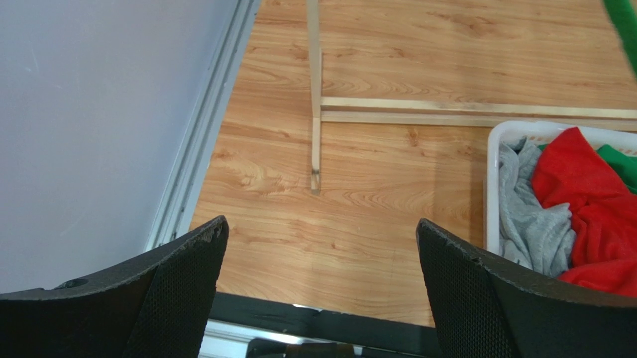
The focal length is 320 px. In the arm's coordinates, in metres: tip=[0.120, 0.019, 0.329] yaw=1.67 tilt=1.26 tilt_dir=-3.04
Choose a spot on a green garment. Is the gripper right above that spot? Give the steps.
Green garment: at (622, 163)
Spot straight below the gripper: (324, 282)
Offset right in the picture: about 0.364 m
Offset up in the picture: about 0.133 m
Picture right, in the arm's axes = (cos(yaw), sin(yaw)) = (cos(1.67), sin(1.67)) = (-0.099, 0.995)
Picture up, in the arm's axes = (-sin(yaw), cos(yaw)) = (-0.995, -0.099)
Move = offset right * picture right + offset up * picture up = 0.364 * (-0.099, 0.995) + 0.133 * (-0.995, -0.099) = (-0.168, 0.349) m
New position = tip + move = (0.120, 0.019) + (-0.168, 0.349) = (-0.048, 0.368) m
Distance to move = sqrt((-0.168)^2 + 0.349^2) = 0.387 m
Lined up (within 0.02 m)? 0.387 >= 0.02, so no
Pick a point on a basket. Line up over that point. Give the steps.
Basket: at (509, 131)
Spot straight below the gripper: (324, 282)
Offset right in the picture: about 0.241 m
Offset up in the picture: about 0.183 m
Picture right, in the arm's axes = (cos(yaw), sin(yaw)) = (cos(1.67), sin(1.67)) = (-0.099, 0.995)
Picture up, in the arm's axes = (-sin(yaw), cos(yaw)) = (-0.995, -0.099)
Move = offset right * picture right + offset up * picture up = 0.241 * (-0.099, 0.995) + 0.183 * (-0.995, -0.099) = (-0.206, 0.222) m
New position = tip + move = (0.120, 0.019) + (-0.206, 0.222) = (-0.086, 0.241) m
Distance to move = sqrt((-0.206)^2 + 0.222^2) = 0.303 m
Lined up to begin with (within 0.02 m)? 0.303 >= 0.02, so no
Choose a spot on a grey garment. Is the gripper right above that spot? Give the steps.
Grey garment: at (536, 231)
Spot straight below the gripper: (324, 282)
Offset right in the picture: about 0.235 m
Offset up in the picture: about 0.045 m
Picture right, in the arm's axes = (cos(yaw), sin(yaw)) = (cos(1.67), sin(1.67)) = (-0.099, 0.995)
Picture up, in the arm's axes = (-sin(yaw), cos(yaw)) = (-0.995, -0.099)
Move = offset right * picture right + offset up * picture up = 0.235 * (-0.099, 0.995) + 0.045 * (-0.995, -0.099) = (-0.068, 0.229) m
New position = tip + move = (0.120, 0.019) + (-0.068, 0.229) = (0.052, 0.248) m
Distance to move = sqrt((-0.068)^2 + 0.229^2) = 0.239 m
Lined up (within 0.02 m)? 0.239 >= 0.02, so no
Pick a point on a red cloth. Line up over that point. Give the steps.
Red cloth: at (574, 179)
Spot straight below the gripper: (324, 282)
Offset right in the picture: about 0.292 m
Offset up in the picture: about 0.107 m
Picture right, in the arm's axes = (cos(yaw), sin(yaw)) = (cos(1.67), sin(1.67)) = (-0.099, 0.995)
Picture up, in the arm's axes = (-sin(yaw), cos(yaw)) = (-0.995, -0.099)
Move = offset right * picture right + offset up * picture up = 0.292 * (-0.099, 0.995) + 0.107 * (-0.995, -0.099) = (-0.135, 0.280) m
New position = tip + move = (0.120, 0.019) + (-0.135, 0.280) = (-0.015, 0.299) m
Distance to move = sqrt((-0.135)^2 + 0.280^2) = 0.311 m
Lined up to begin with (within 0.02 m)? 0.311 >= 0.02, so no
